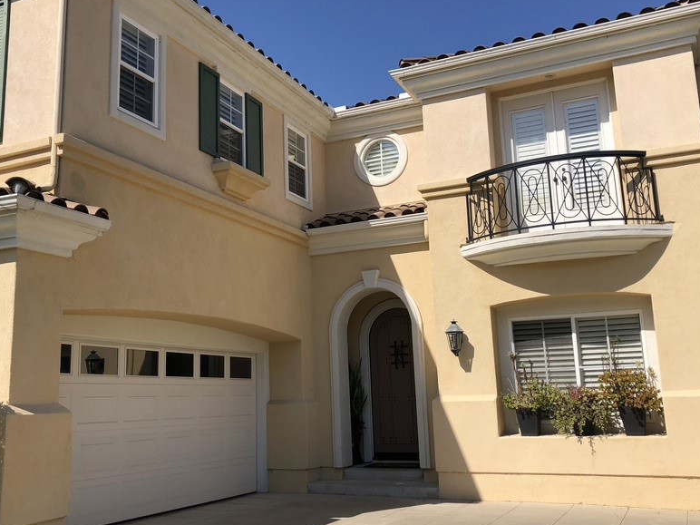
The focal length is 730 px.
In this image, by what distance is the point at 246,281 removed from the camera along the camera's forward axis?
37.6 feet

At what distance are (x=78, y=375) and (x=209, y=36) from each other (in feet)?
17.9

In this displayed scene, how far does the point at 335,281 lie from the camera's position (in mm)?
13273

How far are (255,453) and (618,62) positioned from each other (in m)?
8.61

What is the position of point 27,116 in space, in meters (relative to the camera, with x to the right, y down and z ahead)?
(-3.89, -1.76, 8.65)

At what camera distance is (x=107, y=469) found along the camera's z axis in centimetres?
935

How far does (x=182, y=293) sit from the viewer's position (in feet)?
32.7

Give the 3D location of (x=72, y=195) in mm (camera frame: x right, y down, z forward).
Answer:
(-3236, -781, 8378)

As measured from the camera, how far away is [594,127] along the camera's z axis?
11.8m

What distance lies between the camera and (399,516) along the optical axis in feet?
32.4

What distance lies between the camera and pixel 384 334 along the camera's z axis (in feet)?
45.9

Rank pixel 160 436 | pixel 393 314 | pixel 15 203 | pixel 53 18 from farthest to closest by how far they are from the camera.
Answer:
pixel 393 314 > pixel 160 436 > pixel 53 18 > pixel 15 203

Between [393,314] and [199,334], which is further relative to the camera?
[393,314]

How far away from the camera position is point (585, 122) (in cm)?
1188

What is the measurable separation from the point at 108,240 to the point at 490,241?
554cm

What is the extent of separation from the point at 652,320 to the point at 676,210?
160 centimetres

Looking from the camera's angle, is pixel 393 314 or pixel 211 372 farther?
pixel 393 314

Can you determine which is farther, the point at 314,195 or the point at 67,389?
the point at 314,195

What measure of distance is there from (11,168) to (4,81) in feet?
3.99

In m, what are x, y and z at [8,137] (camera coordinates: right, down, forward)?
(-4.17, -1.53, 8.75)

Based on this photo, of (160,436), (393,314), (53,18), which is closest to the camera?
(53,18)

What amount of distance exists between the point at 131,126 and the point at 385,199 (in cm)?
573

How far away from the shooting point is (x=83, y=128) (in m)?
8.73
